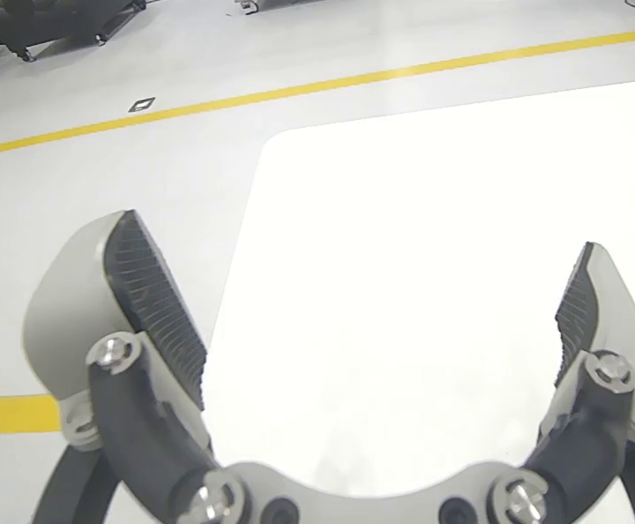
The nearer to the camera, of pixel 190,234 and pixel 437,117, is pixel 437,117.
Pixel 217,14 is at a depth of 127 in.
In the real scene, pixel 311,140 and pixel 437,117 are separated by 6 in, point to point.
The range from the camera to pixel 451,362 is 11 in.
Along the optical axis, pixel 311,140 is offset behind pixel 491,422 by 9 in.
